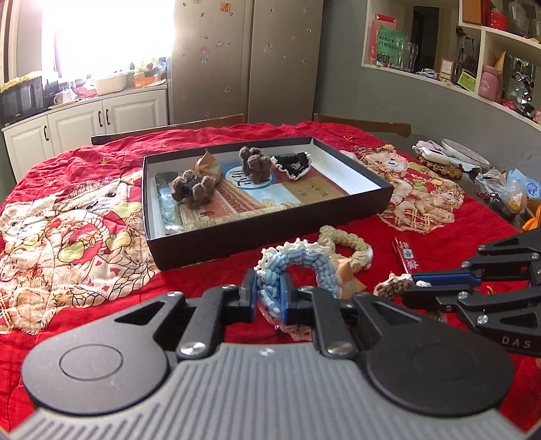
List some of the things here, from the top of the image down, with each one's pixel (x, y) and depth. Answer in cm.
wooden chair: [234, 119], 68.7 cm
wooden chair: [404, 130], 90.8 cm
white bowl: [455, 149], 68.3 cm
brown scrunchie: [257, 166], 35.3 cm
black white scrunchie: [295, 166], 39.7 cm
brown scrunchie: [196, 191], 28.9 cm
black shallow box: [370, 194], 30.5 cm
red snack packet: [405, 254], 25.5 cm
cream scrunchie: [362, 257], 23.6 cm

